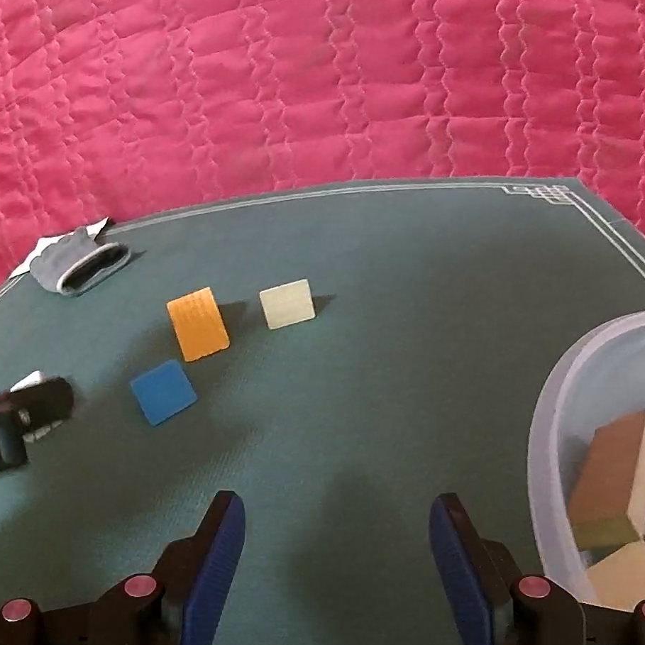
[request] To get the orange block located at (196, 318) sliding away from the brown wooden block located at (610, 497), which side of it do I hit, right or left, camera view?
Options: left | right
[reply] right
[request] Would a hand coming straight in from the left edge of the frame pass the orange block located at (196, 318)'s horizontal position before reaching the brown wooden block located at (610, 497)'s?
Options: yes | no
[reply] yes
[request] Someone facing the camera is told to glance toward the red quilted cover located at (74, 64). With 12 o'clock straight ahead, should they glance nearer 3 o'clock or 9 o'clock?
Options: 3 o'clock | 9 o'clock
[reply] 3 o'clock
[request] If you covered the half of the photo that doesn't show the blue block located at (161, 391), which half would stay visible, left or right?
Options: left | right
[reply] left
